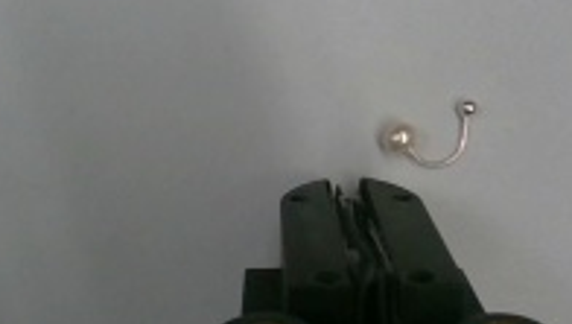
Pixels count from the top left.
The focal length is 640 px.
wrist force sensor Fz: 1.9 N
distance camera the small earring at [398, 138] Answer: Close to 4.5 in.
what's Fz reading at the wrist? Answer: 1.9 N
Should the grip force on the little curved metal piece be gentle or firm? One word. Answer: Gentle
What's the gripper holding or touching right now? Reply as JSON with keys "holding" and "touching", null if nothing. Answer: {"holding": null, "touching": null}
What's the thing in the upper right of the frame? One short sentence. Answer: It's a small curved piece of jewelry with a ball on each end.
